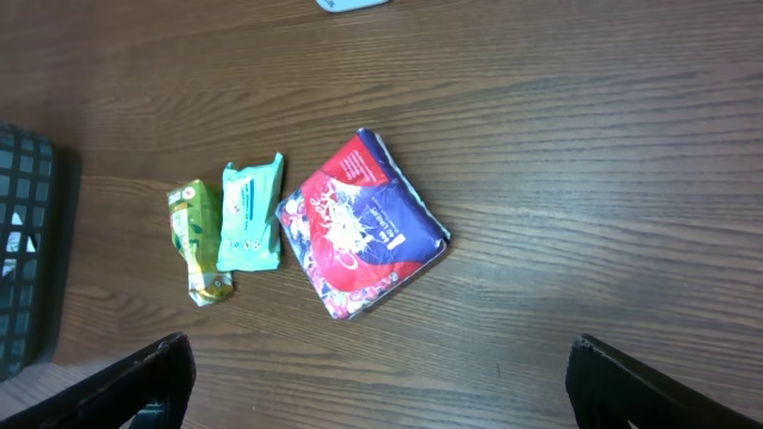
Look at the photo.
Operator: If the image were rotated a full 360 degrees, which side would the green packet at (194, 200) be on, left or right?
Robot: left
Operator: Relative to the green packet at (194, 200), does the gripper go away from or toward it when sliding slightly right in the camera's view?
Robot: away from
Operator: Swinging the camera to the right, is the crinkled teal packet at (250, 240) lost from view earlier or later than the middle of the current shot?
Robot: earlier
